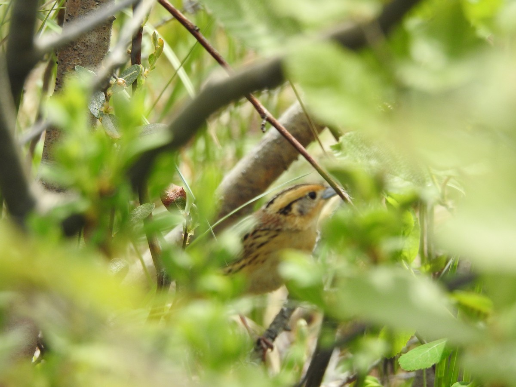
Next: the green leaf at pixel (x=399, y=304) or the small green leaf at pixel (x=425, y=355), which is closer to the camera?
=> The green leaf.
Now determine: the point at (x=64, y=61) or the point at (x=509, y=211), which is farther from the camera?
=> The point at (x=64, y=61).
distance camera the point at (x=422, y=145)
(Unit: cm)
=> 24.1 cm.
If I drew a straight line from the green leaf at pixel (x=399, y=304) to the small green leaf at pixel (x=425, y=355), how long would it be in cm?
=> 12.4 cm.
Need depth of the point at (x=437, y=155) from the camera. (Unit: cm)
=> 24.3 cm.
